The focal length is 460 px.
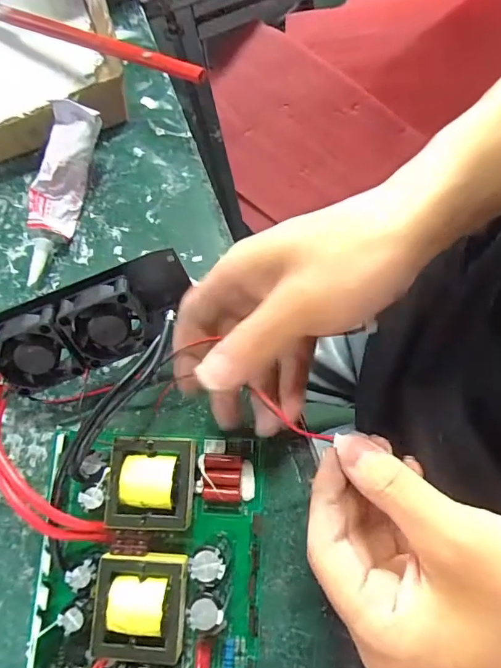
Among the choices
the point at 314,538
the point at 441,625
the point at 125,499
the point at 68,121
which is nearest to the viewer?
the point at 441,625

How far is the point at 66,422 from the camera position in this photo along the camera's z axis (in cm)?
28.4

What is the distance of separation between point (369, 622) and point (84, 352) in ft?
0.617

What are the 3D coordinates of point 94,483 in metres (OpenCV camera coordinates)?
(-0.084, 0.081, 0.248)

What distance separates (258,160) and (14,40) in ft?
1.739

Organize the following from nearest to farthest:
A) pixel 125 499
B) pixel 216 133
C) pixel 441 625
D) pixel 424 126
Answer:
pixel 441 625 → pixel 125 499 → pixel 216 133 → pixel 424 126

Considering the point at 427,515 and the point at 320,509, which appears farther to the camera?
the point at 320,509

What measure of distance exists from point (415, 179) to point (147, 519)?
0.218 meters

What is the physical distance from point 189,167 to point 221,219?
1.78 inches

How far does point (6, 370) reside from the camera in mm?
251

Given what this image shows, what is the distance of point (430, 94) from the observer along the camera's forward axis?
778 millimetres

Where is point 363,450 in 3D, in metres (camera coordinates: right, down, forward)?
(0.051, 0.053, 0.209)

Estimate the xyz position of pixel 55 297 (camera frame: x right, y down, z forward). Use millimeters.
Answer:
(-107, -20, 251)

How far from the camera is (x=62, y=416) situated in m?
0.285

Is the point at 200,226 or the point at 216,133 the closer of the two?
the point at 200,226

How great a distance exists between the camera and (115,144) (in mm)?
327

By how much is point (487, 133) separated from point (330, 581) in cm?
22.4

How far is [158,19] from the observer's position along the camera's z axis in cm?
37.4

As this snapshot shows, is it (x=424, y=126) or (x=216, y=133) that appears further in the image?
(x=424, y=126)

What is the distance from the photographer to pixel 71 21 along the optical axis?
35.0 cm

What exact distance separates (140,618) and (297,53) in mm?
902

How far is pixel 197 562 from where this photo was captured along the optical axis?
0.221m

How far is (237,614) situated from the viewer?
0.253m
